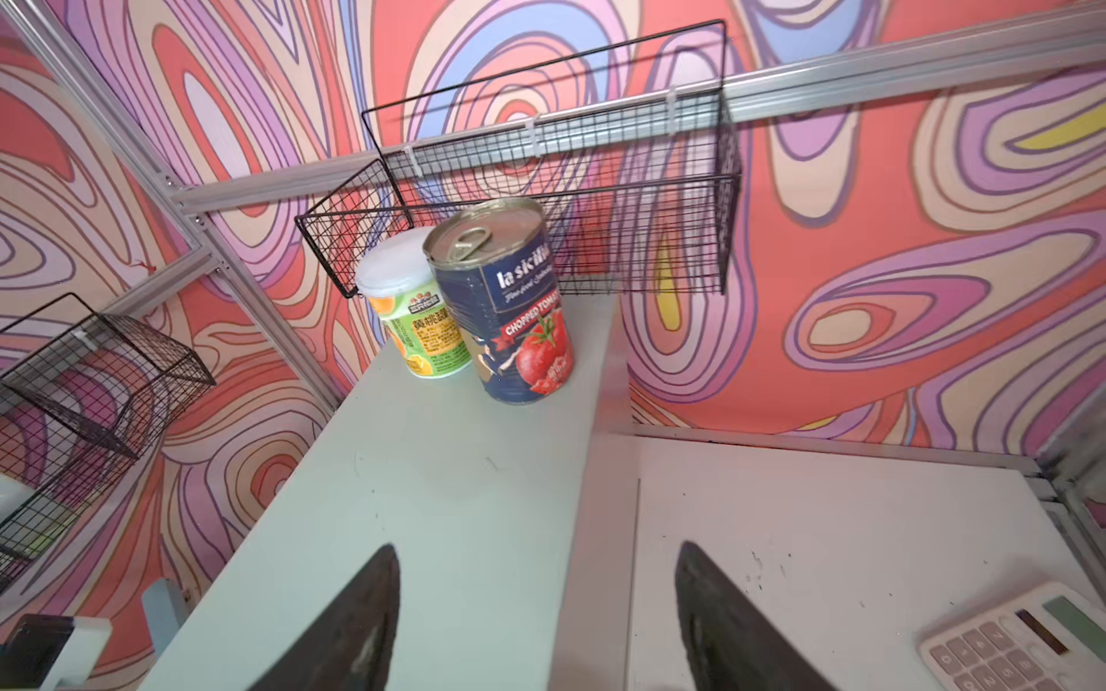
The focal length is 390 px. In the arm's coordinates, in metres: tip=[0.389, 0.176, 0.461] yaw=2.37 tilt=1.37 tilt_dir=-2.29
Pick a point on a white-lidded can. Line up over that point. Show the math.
White-lidded can: at (419, 318)
Going straight down, the gripper lands at: (586, 681)
Offset right in the image ≈ -0.089 m
Offset up in the image ≈ 0.187 m
Image right, in the arm's axes = (cos(yaw), sin(yaw)) = (cos(2.37), sin(2.37)) = (-0.717, 0.697)
Image up, in the arm's axes = (-sin(yaw), cos(yaw)) = (-0.697, -0.717)
Move = offset right · image right + offset up · image up = -0.089 · (-0.717, 0.697) + 0.187 · (-0.697, -0.717) = (-0.067, -0.196) m
Target = tip + move = (0.389, 0.176) + (-0.067, -0.196) = (0.322, -0.020) m
Length of the move = √((-0.067)² + (-0.196)²) = 0.207 m
Lined up to begin with (within 0.02 m)? 0.207 ≥ 0.02, so no
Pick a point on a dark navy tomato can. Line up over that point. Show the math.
Dark navy tomato can: at (508, 311)
Going straight down, the gripper lands at: (586, 681)
Offset right in the image ≈ -0.016 m
Offset up in the image ≈ 0.143 m
Image right, in the arm's axes = (cos(yaw), sin(yaw)) = (cos(2.37), sin(2.37)) = (-0.717, 0.697)
Image up, in the arm's axes = (-sin(yaw), cos(yaw)) = (-0.697, -0.717)
Move = offset right · image right + offset up · image up = -0.016 · (-0.717, 0.697) + 0.143 · (-0.697, -0.717) = (-0.088, -0.114) m
Target = tip + move = (0.389, 0.176) + (-0.088, -0.114) = (0.301, 0.062) m
Length of the move = √((-0.088)² + (-0.114)²) = 0.144 m
Lined up to begin with (within 0.02 m)? 0.144 ≥ 0.02, so no
